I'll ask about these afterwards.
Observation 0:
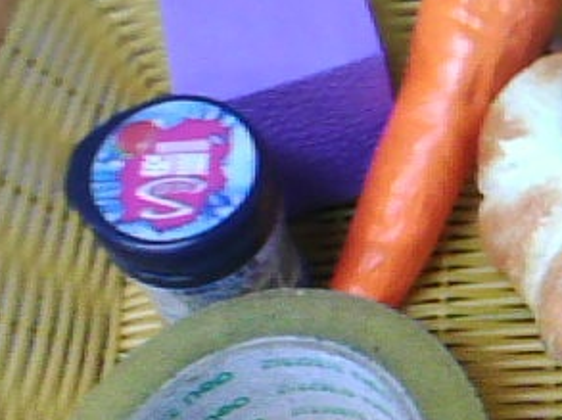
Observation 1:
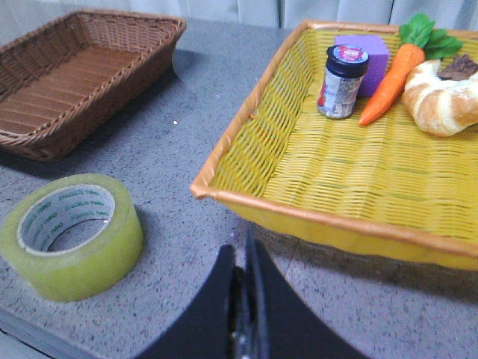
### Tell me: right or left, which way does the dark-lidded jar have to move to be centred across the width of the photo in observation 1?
Left

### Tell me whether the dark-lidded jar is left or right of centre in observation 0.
Left

